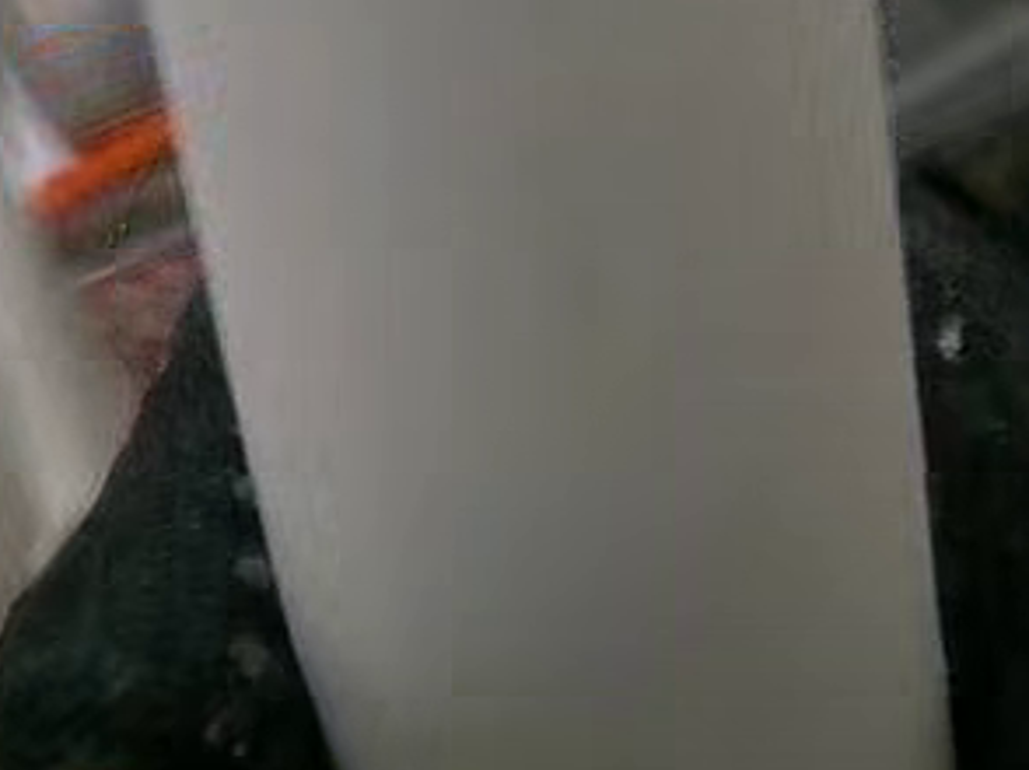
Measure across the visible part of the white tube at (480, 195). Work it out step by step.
Physical size ≈ 3.0 cm
Edges: (204, 230), (885, 146)
Apparent size = √((885 - 204)² + (230 - 146)²) = 686 px
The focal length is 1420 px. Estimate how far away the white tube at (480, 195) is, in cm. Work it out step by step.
Depth = focal length × physical size / apparent size = 1420 × 3.0 / 686 = 6.2 cm
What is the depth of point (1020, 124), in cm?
84.4
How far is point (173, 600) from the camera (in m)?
0.060
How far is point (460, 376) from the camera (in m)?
0.056
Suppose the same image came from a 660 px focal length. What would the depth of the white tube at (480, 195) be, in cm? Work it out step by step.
Depth = focal length × physical size / apparent size = 660 × 3.0 / 686 = 2.9 cm
